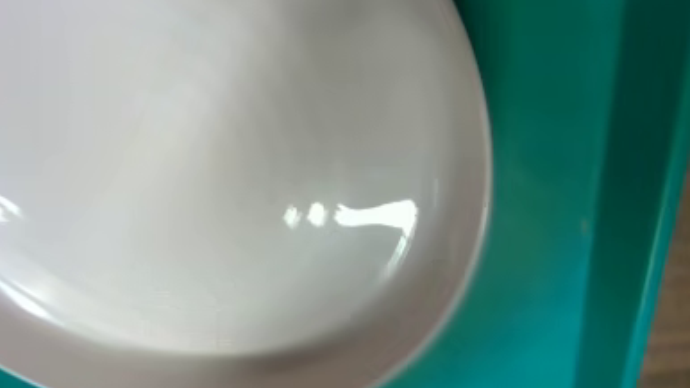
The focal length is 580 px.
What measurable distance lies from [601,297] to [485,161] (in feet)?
0.191

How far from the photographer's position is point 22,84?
14.8 cm

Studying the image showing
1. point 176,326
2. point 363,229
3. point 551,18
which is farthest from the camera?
point 176,326

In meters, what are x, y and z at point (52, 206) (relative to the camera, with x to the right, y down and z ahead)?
(-0.081, 0.004, 0.162)

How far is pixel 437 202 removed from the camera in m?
0.147

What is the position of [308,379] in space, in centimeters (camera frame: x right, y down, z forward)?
(-1.1, 5.7, 17.5)

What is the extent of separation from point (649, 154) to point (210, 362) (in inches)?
5.38

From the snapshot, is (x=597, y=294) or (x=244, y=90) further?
(x=597, y=294)

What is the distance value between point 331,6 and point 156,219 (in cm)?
7.4

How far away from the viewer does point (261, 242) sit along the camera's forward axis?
159 millimetres

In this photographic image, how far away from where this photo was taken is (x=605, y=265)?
0.159m

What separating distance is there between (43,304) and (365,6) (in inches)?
5.17

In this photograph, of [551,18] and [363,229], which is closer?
[551,18]

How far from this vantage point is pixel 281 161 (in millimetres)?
149

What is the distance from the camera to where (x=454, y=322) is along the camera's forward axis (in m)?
0.181

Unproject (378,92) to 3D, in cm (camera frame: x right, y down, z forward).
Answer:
(0.8, -2.4, 13.8)

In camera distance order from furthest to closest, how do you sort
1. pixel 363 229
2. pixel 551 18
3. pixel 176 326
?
pixel 176 326
pixel 363 229
pixel 551 18

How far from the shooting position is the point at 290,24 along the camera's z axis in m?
0.135

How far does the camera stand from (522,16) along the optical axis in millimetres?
134

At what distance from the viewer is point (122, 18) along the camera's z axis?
0.458 ft

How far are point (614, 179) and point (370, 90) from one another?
0.217 feet

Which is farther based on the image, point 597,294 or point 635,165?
point 597,294

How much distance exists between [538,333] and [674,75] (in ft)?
0.284
